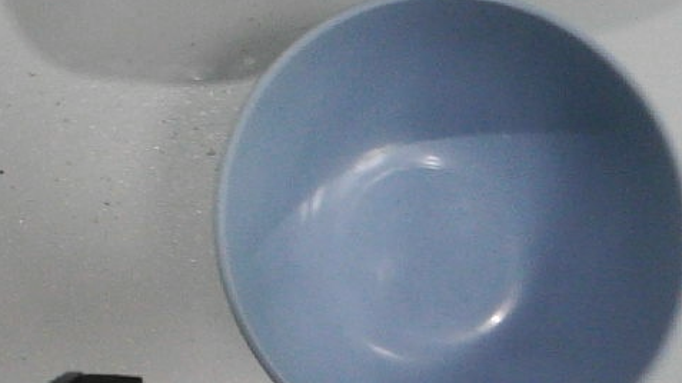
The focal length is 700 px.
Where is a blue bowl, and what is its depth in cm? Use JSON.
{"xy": [452, 210], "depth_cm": 25.8}
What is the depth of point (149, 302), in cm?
25.6
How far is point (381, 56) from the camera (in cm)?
22.4
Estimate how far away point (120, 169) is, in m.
0.261
